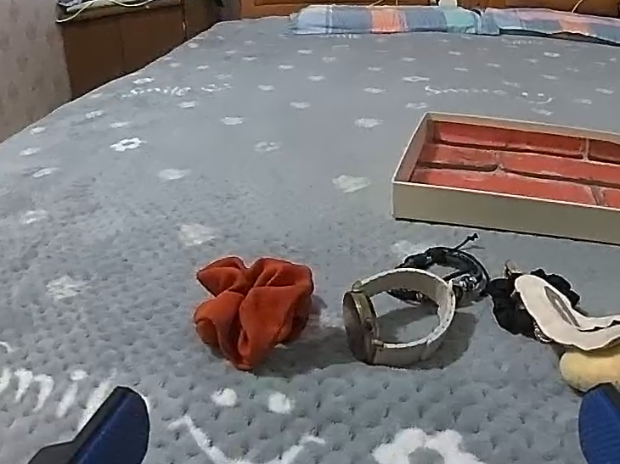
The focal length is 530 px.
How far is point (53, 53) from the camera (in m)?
1.79
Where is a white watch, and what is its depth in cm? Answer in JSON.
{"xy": [399, 317], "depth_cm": 34.9}
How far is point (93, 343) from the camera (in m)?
0.31
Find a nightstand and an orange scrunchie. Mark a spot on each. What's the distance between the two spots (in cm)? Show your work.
Nightstand: at (121, 33), depth ≈ 181.6 cm
Orange scrunchie: at (253, 306), depth ≈ 29.0 cm
Offset in the image plane ≈ 124.9 cm
Depth offset = 181.6 - 29.0 = 152.6 cm
Straight-line distance = √(offset in the image plane² + depth offset²) = √(124.9² + 152.6²) = 197.2 cm
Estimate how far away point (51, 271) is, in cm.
38.2
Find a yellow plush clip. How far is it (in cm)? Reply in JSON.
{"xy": [611, 363], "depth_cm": 24.8}
